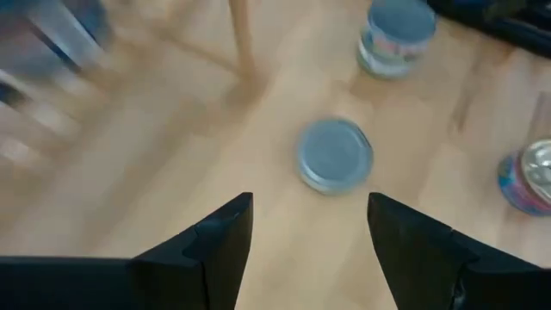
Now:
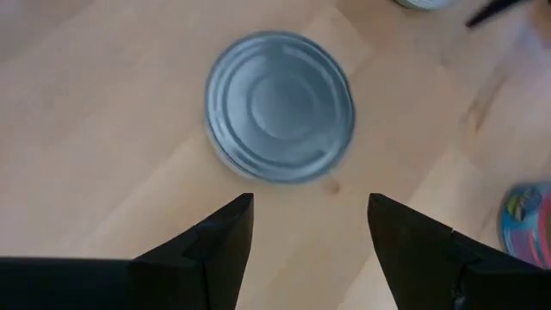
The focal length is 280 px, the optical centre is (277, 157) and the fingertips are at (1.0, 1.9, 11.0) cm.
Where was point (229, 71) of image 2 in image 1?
[305, 145]
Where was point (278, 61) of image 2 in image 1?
[326, 132]
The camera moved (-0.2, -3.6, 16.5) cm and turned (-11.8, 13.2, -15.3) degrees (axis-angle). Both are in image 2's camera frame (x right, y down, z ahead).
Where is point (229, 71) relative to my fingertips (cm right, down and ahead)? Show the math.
Same point in image 1: (305, 145)
Lens distortion: small, but the shift is too small to rely on once the turn is undone
Estimated depth ~ 15.5 cm
Right of the camera = (x - centre x) * depth / focal length = (229 - 277) * 15.5 / 280 = -2.7 cm
Down from the camera = (y - centre y) * depth / focal length = (71 - 157) * 15.5 / 280 = -4.8 cm
Offset = (right, down, depth) - fingertips = (-2.7, -4.8, 15.5) - (1.0, 1.9, 11.0) = (-3.7, -6.7, 4.5) cm
Would closing now pinch that exact spot? no
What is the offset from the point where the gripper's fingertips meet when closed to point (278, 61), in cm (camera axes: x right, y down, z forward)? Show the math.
Same point in image 1: (326, 132)
Lens distortion: small
With the camera's turn undone = (326, 132) rotated by (11.8, -13.2, 15.3) degrees = (275, 79)
Parallax in y = 79 - 61 = 18 px
Pixels from centre = 79 - 157 = -78 px
Depth = (focal length * move down - pixels from centre * move ahead) / parallax = (280 * (-3.6) - (-78) * 16.5) / 18 = (-1008 - (-1287)) / 18 = 279 / 18 = 15.5 cm
Right of the camera = (x - centre x) * depth / focal length = (278 - 277) * 15.5 / 280 = 0.1 cm
Down from the camera = (y - centre y) * depth / focal length = (61 - 157) * 15.5 / 280 = -5.3 cm
Offset = (right, down, depth) - fingertips = (0.1, -5.3, 15.5) - (1.0, 1.9, 11.0) = (-0.9, -7.2, 4.5) cm
Would closing now pinch that exact spot? no
